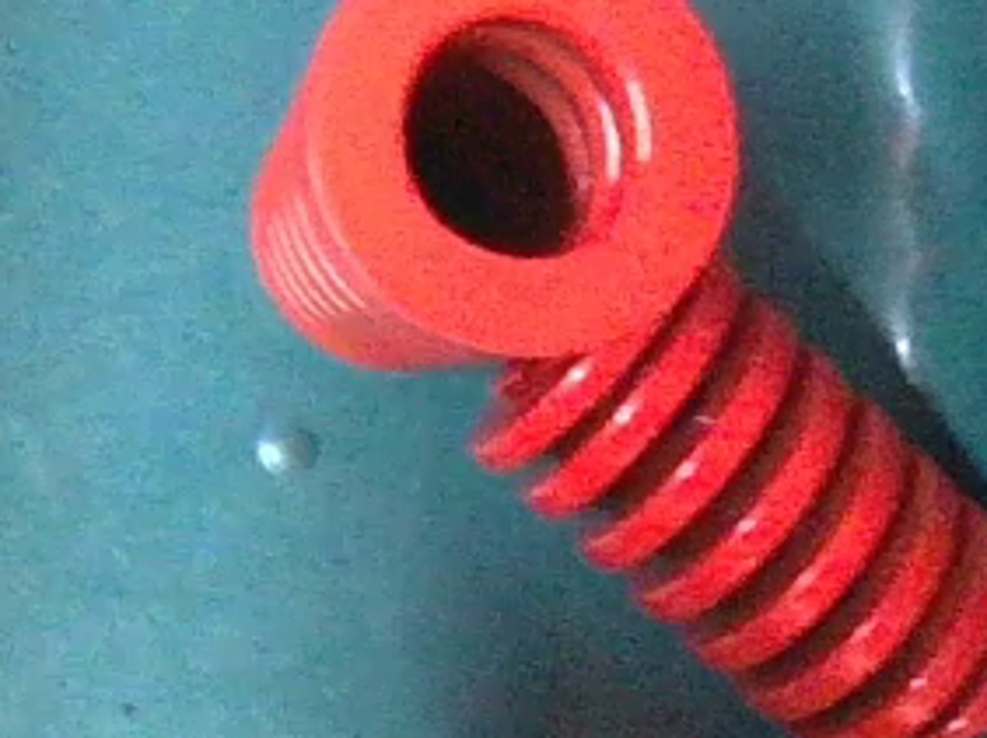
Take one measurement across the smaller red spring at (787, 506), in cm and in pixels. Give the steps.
Real size ≈ 2.8 cm
Edge pixels: (680, 625), (877, 407)
Apparent size = √((877 - 680)² + (625 - 407)²) = 294 px
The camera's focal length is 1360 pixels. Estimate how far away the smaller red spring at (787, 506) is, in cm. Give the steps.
Distance from the camera = focal length · real size / apparent size = 1360 · 2.8 / 294 = 13.0 cm
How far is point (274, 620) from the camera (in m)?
0.13
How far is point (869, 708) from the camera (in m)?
0.13
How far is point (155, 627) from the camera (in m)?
0.13
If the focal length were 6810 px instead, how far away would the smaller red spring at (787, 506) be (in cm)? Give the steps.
Distance from the camera = focal length · real size / apparent size = 6810 · 2.8 / 294 = 64.9 cm
